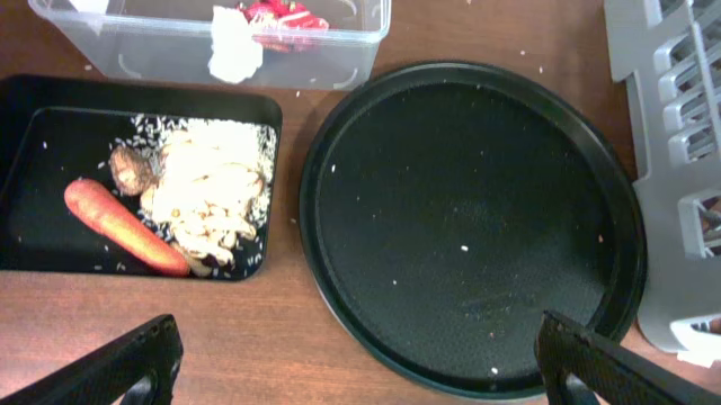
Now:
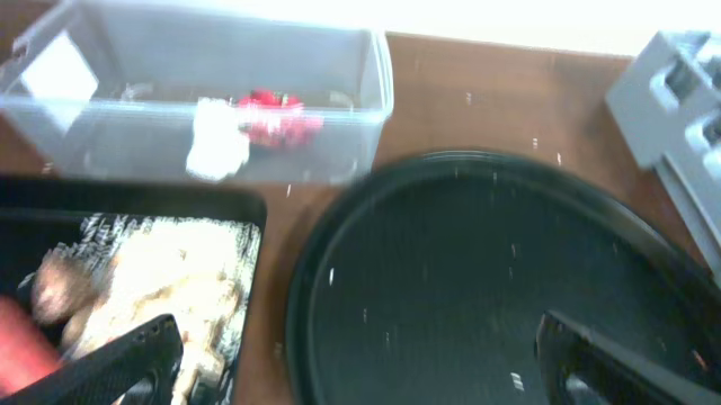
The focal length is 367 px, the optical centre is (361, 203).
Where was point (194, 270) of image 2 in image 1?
[227, 161]
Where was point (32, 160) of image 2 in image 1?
[74, 61]
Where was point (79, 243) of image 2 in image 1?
[132, 137]
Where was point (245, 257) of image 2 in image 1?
[264, 152]
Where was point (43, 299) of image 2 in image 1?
[122, 178]
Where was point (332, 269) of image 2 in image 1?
[334, 163]
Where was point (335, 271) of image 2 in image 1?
[336, 164]
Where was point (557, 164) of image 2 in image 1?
[536, 76]
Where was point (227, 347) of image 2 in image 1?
[257, 218]
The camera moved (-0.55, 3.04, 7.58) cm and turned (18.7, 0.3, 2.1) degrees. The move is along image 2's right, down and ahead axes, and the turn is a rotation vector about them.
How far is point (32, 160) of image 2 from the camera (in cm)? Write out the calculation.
Match in image 1: (74, 61)
Lens distortion: small
Corrected for the turn = (74, 61) rotated by (-18.7, -0.3, -2.1) degrees = (86, 197)
Parallax in x = 86 - 32 = 54 px
Pixels from centre = 86 - 361 = -275 px
Depth = (focal length * move right - pixels from centre * move ahead) / parallax = (367 * (-0.55) - (-275) * 7.58) / 54 = (-201.85 - (-2084.5)) / 54 = 1882.65 / 54 = 34.9 cm
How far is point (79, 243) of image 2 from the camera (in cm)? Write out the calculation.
Match in image 1: (132, 137)
Lens distortion: small
Corrected for the turn = (132, 137) rotated by (-18.7, -0.3, -2.1) degrees = (130, 266)
Parallax in x = 130 - 79 = 51 px
Pixels from centre = 130 - 361 = -231 px
Depth = (focal length * move right - pixels from centre * move ahead) / parallax = (367 * (-0.55) - (-231) * 7.58) / 51 = (-201.85 - (-1750.98)) / 51 = 1549.13 / 51 = 30.4 cm
